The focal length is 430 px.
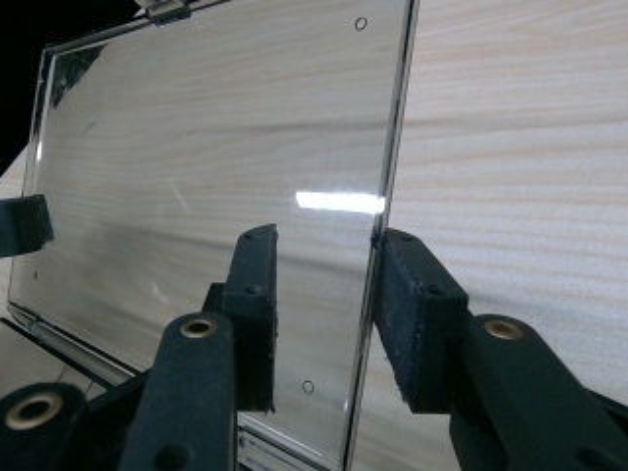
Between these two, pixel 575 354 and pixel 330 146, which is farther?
pixel 330 146

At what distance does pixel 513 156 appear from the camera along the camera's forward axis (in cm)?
17.7

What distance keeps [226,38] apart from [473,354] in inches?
13.94

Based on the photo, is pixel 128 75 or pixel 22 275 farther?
pixel 128 75

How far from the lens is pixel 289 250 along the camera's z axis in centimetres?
19.9

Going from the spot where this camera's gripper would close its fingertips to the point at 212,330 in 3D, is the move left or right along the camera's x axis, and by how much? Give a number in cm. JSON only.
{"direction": "left", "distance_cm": 1.8}

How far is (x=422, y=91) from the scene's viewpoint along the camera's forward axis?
219 millimetres

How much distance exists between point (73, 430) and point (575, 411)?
6.2cm

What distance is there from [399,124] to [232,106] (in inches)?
5.06

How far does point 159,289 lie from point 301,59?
0.174m

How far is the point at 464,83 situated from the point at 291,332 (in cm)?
14.4

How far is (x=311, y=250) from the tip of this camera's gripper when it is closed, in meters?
0.081

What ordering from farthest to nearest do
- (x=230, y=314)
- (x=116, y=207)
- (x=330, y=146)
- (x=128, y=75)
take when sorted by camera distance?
1. (x=128, y=75)
2. (x=116, y=207)
3. (x=330, y=146)
4. (x=230, y=314)

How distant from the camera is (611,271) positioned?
139 millimetres

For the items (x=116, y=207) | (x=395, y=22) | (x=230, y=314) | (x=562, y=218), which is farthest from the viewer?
(x=116, y=207)

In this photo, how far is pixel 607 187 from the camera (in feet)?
0.505

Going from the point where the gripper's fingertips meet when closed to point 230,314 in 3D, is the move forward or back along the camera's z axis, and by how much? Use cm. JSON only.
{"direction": "back", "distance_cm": 4.0}

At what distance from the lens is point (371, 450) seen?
139 millimetres

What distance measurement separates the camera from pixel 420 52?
0.236 metres

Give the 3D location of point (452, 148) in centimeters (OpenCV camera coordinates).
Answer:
(6.0, -3.8, 19.1)

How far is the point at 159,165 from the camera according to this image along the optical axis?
0.949 feet

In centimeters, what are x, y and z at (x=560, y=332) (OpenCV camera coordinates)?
(7.6, 3.0, 13.6)

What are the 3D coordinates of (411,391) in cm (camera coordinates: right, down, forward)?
(1.7, 2.8, 7.8)

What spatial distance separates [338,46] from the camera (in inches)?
10.78

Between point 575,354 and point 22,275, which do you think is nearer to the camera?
point 575,354

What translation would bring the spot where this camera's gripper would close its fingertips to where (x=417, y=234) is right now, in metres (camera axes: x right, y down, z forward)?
(0.040, -0.007, 0.063)

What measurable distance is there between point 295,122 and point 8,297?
23.4 centimetres
